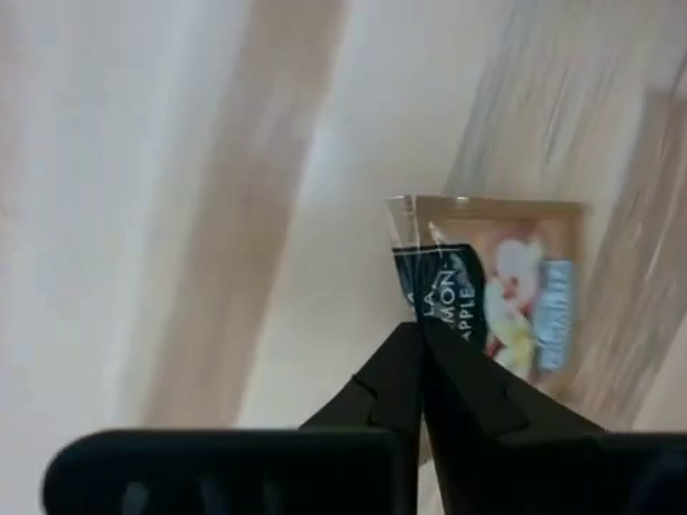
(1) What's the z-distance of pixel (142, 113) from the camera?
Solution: 14.9 centimeters
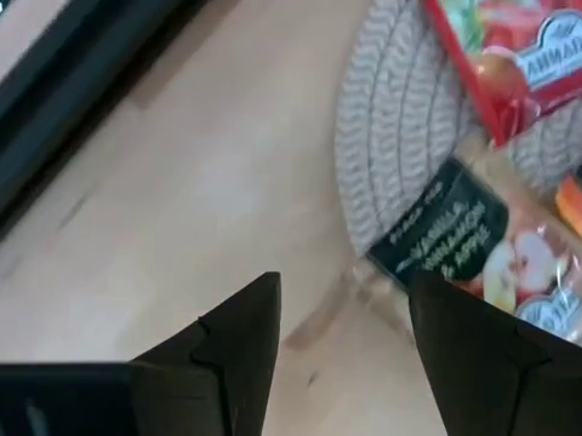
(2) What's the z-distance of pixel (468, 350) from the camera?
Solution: 7.2 centimeters
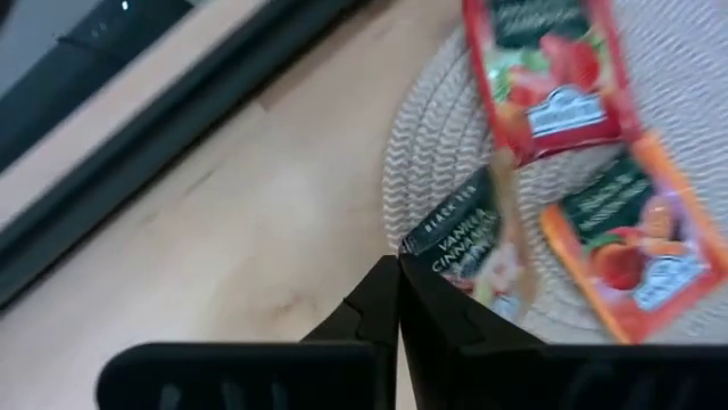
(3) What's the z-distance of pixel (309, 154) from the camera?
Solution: 16.5 centimeters
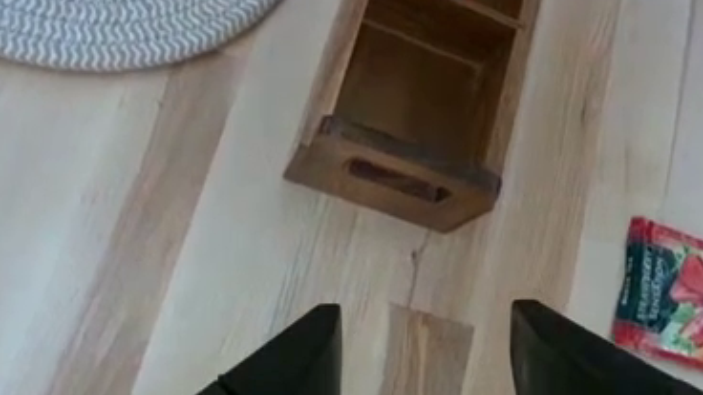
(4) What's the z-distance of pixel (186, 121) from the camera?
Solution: 26.8 centimeters
